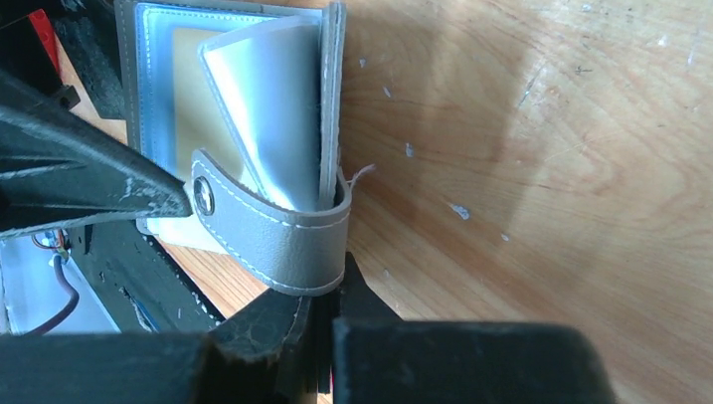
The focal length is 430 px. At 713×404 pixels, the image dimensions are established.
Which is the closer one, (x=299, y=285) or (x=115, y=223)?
(x=299, y=285)

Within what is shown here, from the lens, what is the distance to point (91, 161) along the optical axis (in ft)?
0.434

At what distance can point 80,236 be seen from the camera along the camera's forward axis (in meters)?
0.369

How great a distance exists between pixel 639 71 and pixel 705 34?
0.49 inches

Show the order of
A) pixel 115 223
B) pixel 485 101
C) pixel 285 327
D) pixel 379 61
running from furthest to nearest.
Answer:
pixel 115 223 > pixel 379 61 > pixel 485 101 > pixel 285 327

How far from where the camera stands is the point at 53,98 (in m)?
0.183

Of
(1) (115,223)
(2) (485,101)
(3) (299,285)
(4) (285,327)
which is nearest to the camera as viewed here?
(4) (285,327)

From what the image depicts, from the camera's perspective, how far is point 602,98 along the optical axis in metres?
0.104

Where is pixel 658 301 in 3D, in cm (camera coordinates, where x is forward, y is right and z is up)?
(10.5, 7.4, -2.4)

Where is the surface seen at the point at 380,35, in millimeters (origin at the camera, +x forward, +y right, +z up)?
(141, 8, 55)

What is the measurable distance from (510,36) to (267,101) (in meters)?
0.067

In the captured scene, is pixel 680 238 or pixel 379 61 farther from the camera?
pixel 379 61

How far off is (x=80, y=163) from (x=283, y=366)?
0.358 ft

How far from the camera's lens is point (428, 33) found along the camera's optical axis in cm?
13.0

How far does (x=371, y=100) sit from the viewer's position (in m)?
0.148

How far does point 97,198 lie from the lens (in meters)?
0.144

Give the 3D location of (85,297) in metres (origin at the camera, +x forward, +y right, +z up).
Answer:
(0.412, -0.269, -0.094)

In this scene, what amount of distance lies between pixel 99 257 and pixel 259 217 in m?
0.332

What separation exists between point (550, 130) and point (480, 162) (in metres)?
0.021

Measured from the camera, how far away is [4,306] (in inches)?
29.74

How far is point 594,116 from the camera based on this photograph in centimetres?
10.6

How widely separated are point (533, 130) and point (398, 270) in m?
0.068

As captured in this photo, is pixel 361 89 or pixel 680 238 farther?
pixel 361 89
